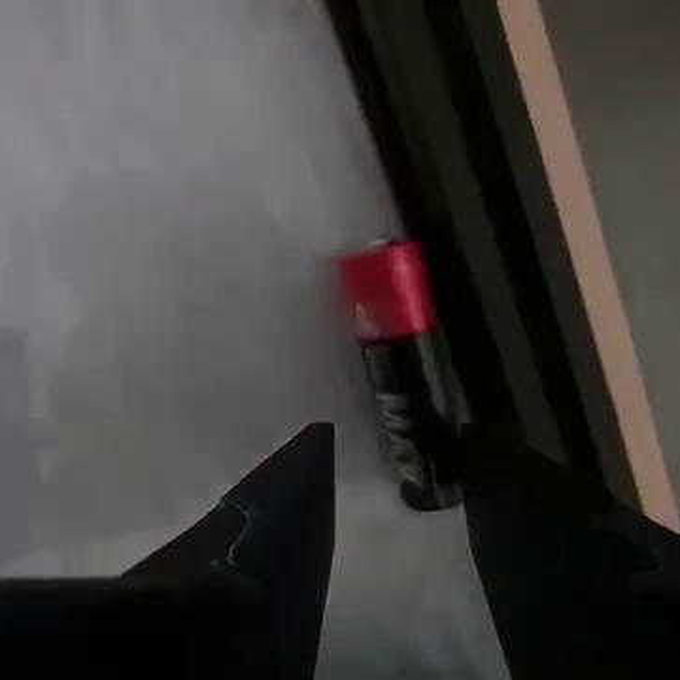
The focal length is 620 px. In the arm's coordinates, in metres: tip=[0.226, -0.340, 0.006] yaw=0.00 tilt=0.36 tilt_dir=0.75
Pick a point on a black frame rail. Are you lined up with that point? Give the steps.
Black frame rail: at (454, 225)
Where the gripper would land: (382, 438)
Offset right in the picture ≈ 0.011 m
Offset up in the picture ≈ 0.040 m
Picture right, in the arm's axes = (cos(yaw), sin(yaw)) = (cos(0.00), sin(0.00)) = (1.000, 0.000)
Picture up, in the arm's axes = (-sin(yaw), cos(yaw)) = (0.000, 1.000)
Move = offset right · picture right + offset up · picture up = 0.011 · (1.000, 0.000) + 0.040 · (0.000, 1.000) = (0.011, 0.040) m
New position = tip + move = (0.226, -0.340) + (0.011, 0.040) = (0.237, -0.300) m
Length of the move = √(0.011² + 0.040²) = 0.041 m
Lined up (within 0.02 m)? 0.041 ≥ 0.02, so no
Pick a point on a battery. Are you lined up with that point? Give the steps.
Battery: at (399, 393)
Where the gripper would land: (382, 438)
Offset right in the picture ≈ 0.002 m
Offset up in the picture ≈ 0.009 m
Picture right, in the arm's axes = (cos(yaw), sin(yaw)) = (cos(0.00), sin(0.00)) = (1.000, 0.000)
Picture up, in the arm's axes = (-sin(yaw), cos(yaw)) = (0.000, 1.000)
Move = offset right · picture right + offset up · picture up = 0.002 · (1.000, 0.000) + 0.009 · (0.000, 1.000) = (0.002, 0.009) m
New position = tip + move = (0.226, -0.340) + (0.002, 0.009) = (0.228, -0.331) m
Length of the move = √(0.002² + 0.009²) = 0.009 m
Lined up (within 0.02 m)? 0.009 < 0.02, so yes
